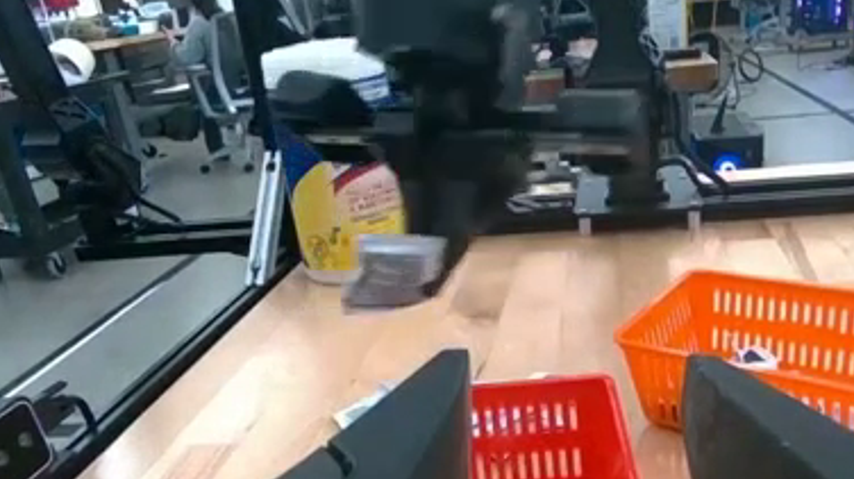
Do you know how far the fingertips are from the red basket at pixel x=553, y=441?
The red basket at pixel x=553, y=441 is 0.277 metres away.
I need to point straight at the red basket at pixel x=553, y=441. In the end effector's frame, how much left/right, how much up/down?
You'd move 0.013 metres to the right and 0.154 metres down.
